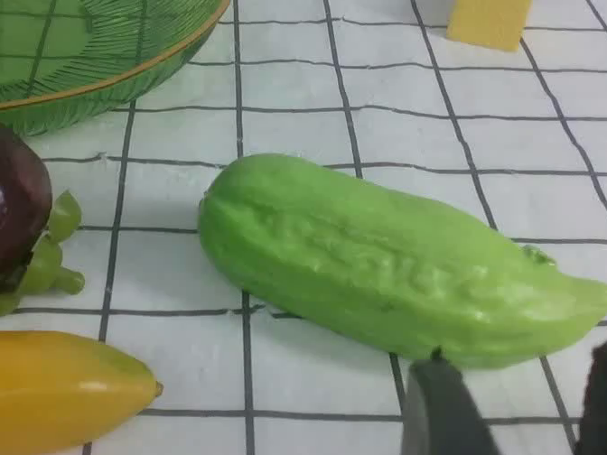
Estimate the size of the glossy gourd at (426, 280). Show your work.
Actual size ≈ 12.3 cm
Edges: (201, 202), (585, 336)
Size in the image = √((585 - 201)² + (336 - 202)²) = 407 px
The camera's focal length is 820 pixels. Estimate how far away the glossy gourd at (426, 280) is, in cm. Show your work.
Depth = focal length · actual size / size in the image = 820 · 12.3 / 407 = 24.8 cm
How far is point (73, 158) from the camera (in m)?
0.339
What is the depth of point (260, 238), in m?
0.255
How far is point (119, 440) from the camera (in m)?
0.244
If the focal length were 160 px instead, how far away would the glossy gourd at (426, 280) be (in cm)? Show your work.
Depth = focal length · actual size / size in the image = 160 · 12.3 / 407 = 4.8 cm
